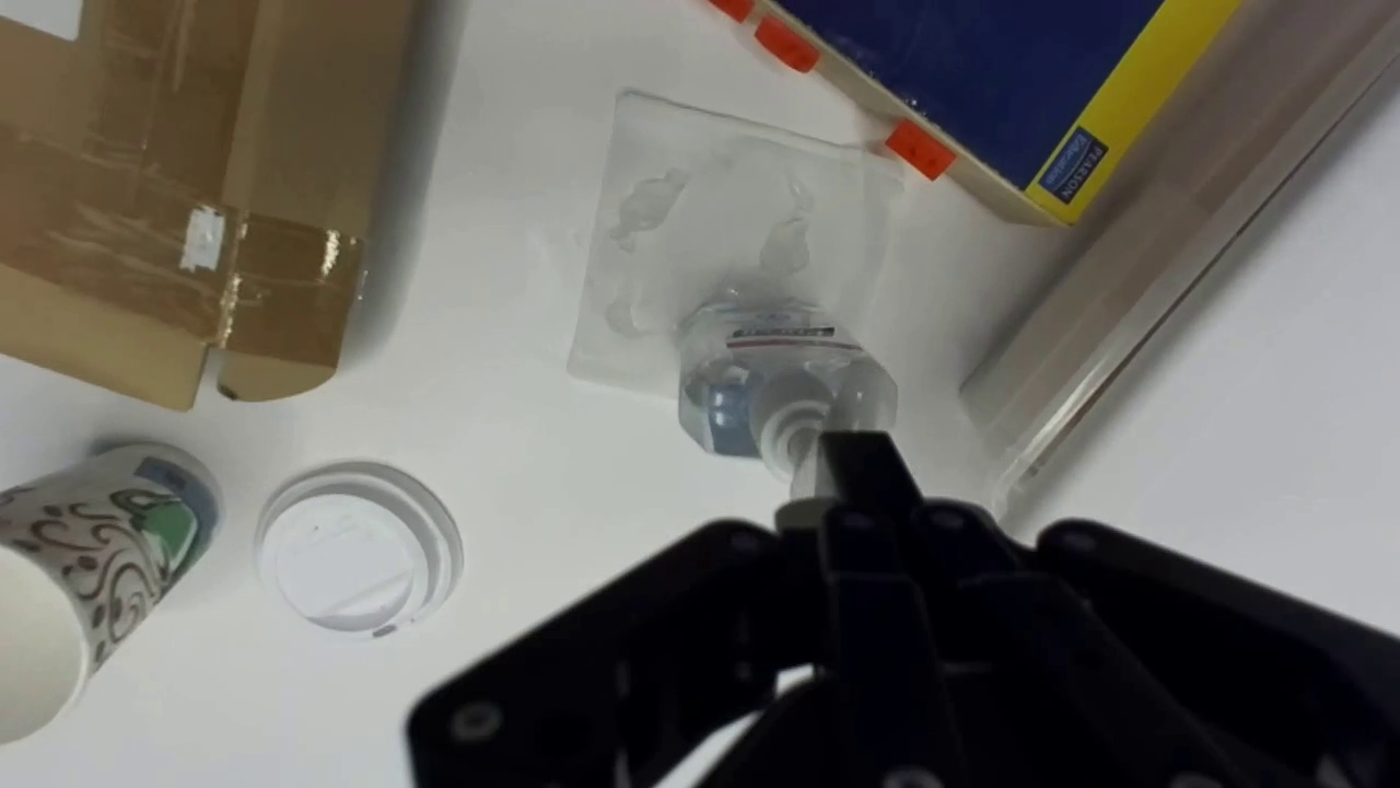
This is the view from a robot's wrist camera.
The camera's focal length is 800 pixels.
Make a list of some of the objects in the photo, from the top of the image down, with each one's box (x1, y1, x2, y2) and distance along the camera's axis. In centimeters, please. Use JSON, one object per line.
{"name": "cardboard box", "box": [0, 0, 417, 409], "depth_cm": 27.6}
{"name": "cardboard box", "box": [757, 0, 1240, 227], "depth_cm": 29.3}
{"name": "clear plastic sheet", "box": [569, 93, 902, 397], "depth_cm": 33.6}
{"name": "clear plastic pump bottle", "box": [678, 292, 897, 497], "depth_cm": 23.9}
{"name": "patterned paper cup", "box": [0, 445, 220, 744], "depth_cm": 27.7}
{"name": "white plastic cup lid", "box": [256, 462, 464, 638], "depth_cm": 36.0}

